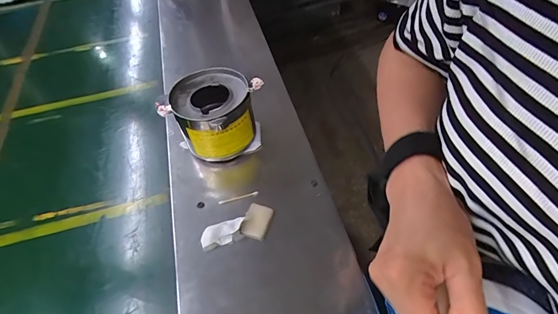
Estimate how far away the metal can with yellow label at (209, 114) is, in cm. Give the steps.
Edge pixels: (157, 112), (253, 112)
True span ≈ 18.0 cm
Span in the image = 253 - 157 = 96 px
Focal length ≈ 350 px
Distance from the camera = focal length × true span / span in the image = 350 × 18.0 / 96 = 65.6 cm
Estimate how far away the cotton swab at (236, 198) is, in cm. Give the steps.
Edge pixels: (218, 203), (258, 192)
True span ≈ 7.3 cm
Span in the image = √((258 - 218)² + (203 - 192)²) = 41 px
Distance from the camera = focal length × true span / span in the image = 350 × 7.3 / 41 = 62.3 cm
